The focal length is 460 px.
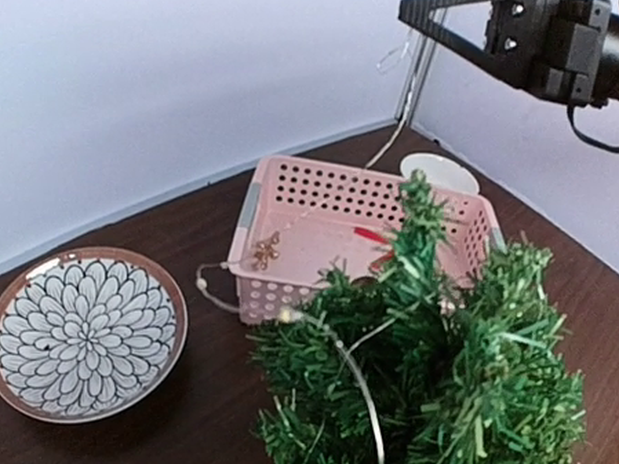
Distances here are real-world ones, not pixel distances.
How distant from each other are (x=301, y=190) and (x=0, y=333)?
391 mm

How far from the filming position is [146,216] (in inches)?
22.73

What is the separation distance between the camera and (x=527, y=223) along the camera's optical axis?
0.70 metres

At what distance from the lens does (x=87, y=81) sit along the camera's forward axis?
0.47m

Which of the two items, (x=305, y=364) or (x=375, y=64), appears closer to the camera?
(x=305, y=364)

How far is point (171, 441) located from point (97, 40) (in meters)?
0.42

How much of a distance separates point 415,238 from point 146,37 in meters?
0.46

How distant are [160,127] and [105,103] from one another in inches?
3.57

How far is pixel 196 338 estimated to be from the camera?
0.45 metres

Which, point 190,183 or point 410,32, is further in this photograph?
point 410,32

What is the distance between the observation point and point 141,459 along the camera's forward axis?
0.34 meters

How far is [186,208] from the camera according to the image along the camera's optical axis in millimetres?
601

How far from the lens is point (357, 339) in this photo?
0.701 feet

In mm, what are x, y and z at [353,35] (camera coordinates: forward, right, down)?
(717, 66, -325)

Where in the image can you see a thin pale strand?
(377, 433)

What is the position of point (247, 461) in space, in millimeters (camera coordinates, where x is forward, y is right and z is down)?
(359, -56, 194)

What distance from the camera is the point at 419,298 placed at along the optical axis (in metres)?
0.18

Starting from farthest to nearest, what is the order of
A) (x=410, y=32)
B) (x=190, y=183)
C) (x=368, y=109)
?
(x=368, y=109) → (x=410, y=32) → (x=190, y=183)
